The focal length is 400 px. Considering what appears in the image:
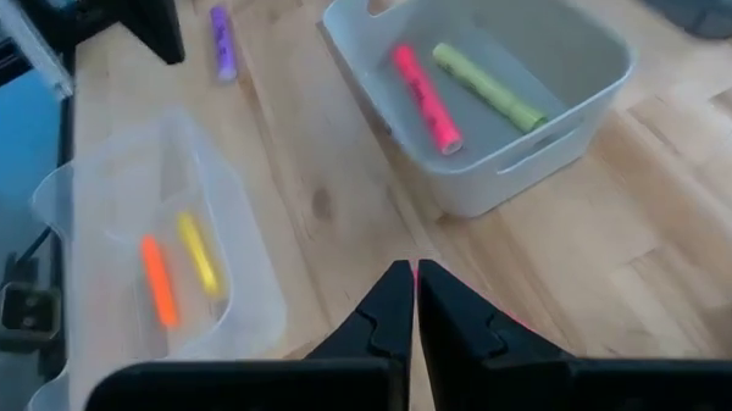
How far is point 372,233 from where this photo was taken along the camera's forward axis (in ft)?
1.008

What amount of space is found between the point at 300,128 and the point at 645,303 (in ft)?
0.999

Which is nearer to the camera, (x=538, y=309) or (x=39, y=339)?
(x=538, y=309)

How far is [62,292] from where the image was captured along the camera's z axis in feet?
1.194

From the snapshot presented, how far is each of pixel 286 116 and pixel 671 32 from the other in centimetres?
33.8

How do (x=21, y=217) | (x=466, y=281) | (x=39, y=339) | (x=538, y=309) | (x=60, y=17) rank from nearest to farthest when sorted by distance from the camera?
(x=538, y=309), (x=466, y=281), (x=39, y=339), (x=21, y=217), (x=60, y=17)

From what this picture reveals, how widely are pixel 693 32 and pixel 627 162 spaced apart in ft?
0.423

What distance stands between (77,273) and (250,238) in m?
0.184

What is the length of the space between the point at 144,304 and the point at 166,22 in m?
0.239

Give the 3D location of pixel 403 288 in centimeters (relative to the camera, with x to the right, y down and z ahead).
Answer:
(0.8, 1.8, 8.4)

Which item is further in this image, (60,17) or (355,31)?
(60,17)

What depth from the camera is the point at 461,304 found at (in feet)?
0.249

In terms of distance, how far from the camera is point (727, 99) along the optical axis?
0.272 meters

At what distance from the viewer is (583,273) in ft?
0.817

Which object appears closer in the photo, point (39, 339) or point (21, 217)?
point (39, 339)

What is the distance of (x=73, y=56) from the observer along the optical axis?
0.570 metres

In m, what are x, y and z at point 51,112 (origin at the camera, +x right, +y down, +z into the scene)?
(-0.406, -0.120, 0.520)

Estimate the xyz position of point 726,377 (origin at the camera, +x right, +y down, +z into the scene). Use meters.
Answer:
(0.032, 0.015, 0.034)

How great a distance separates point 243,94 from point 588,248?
0.357m

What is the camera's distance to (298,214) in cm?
33.6

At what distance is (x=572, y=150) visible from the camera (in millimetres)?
265

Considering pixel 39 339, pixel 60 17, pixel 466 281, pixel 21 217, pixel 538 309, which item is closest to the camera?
pixel 538 309

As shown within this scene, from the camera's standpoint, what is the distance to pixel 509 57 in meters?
0.336
